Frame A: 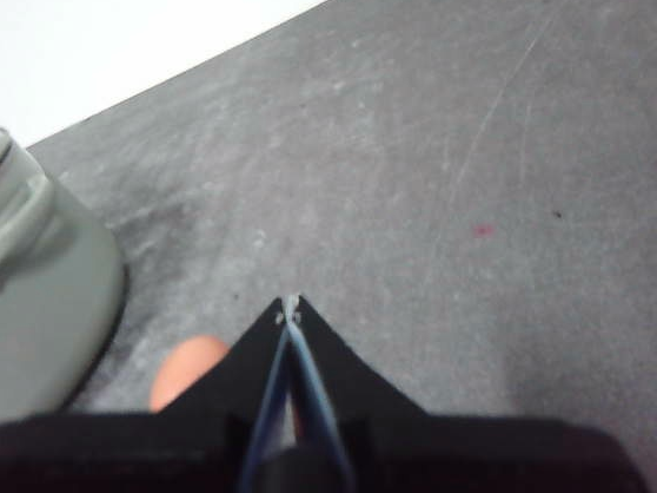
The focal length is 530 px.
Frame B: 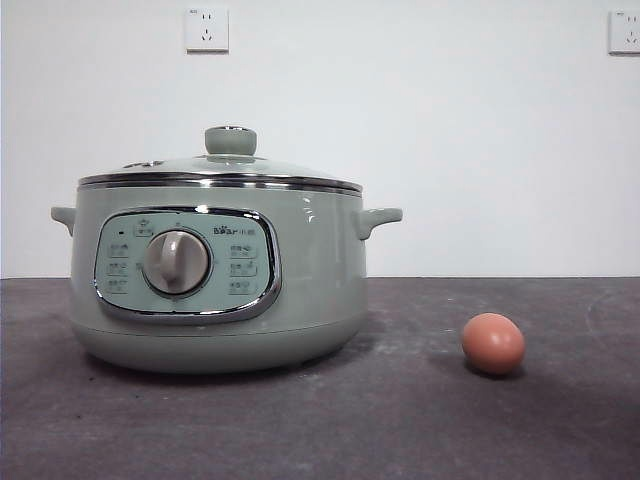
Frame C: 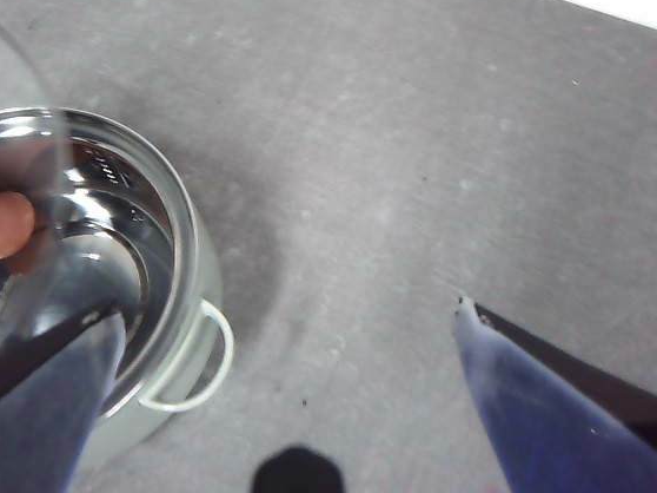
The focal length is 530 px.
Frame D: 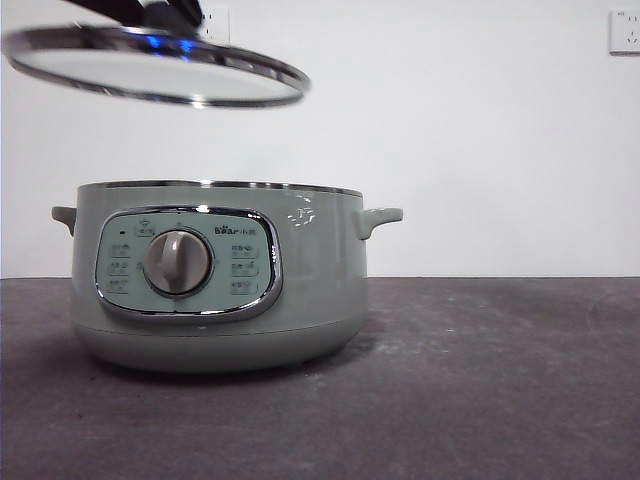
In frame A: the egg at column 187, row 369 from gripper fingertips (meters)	0.088
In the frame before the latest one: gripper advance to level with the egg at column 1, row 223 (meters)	0.260
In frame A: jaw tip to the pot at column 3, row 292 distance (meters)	0.228
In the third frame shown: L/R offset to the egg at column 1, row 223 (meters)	left: 0.219
